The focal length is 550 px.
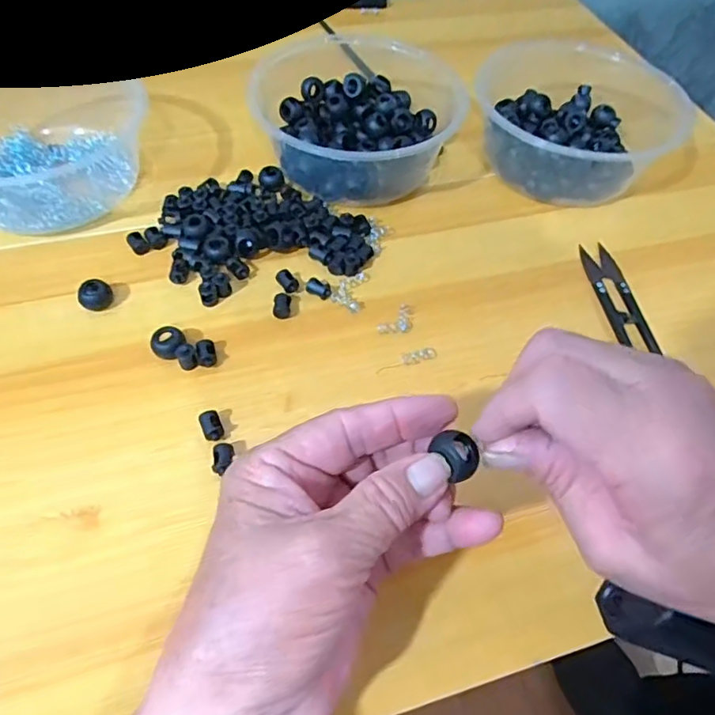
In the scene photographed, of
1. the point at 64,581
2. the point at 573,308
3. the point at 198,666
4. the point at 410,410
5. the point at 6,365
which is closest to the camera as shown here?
the point at 198,666

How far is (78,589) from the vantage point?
228mm

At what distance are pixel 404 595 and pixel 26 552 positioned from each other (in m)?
0.16

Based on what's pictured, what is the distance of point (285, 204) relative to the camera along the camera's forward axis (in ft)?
1.17

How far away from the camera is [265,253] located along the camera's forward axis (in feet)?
1.12

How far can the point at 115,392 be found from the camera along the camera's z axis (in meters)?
0.28

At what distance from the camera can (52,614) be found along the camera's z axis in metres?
0.22

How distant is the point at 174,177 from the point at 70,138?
0.07 meters

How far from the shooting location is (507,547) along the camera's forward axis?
0.24m

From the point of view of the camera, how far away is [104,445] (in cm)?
26.4

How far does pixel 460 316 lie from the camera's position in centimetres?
32.2

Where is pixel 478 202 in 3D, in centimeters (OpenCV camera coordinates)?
(8.4, -10.8, 38.1)

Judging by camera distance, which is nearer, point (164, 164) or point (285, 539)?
point (285, 539)

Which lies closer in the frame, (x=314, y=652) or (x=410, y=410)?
(x=314, y=652)

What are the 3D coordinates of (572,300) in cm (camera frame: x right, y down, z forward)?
(12.9, -3.4, 32.9)

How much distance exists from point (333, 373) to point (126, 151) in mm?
223

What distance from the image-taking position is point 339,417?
194 mm

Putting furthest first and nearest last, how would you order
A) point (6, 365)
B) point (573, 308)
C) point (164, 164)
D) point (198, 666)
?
point (164, 164) → point (573, 308) → point (6, 365) → point (198, 666)

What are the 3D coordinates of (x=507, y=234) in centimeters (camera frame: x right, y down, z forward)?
(10.0, -8.2, 36.5)

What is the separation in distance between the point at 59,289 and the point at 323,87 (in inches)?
8.95

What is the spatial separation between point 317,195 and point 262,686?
0.29 metres

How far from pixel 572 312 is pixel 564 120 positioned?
159 mm

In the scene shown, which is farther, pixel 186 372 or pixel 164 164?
pixel 164 164
